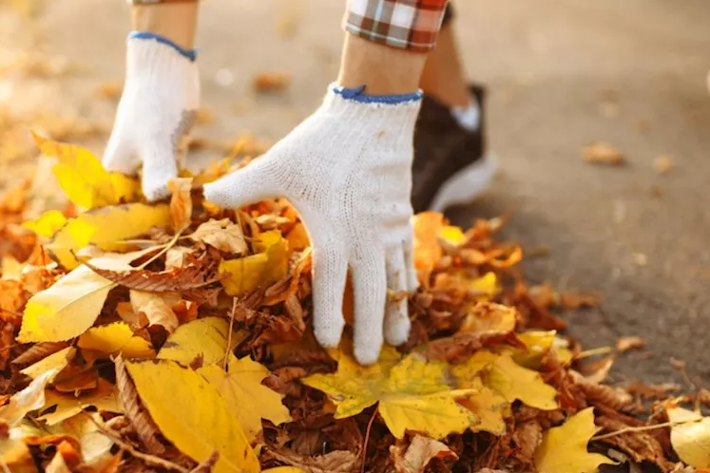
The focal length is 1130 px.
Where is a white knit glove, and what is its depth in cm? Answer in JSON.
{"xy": [347, 210], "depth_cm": 83.6}
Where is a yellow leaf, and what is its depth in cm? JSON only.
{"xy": [396, 392], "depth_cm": 83.5}
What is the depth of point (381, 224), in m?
0.851
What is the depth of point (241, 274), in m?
0.836
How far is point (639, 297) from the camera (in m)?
1.085
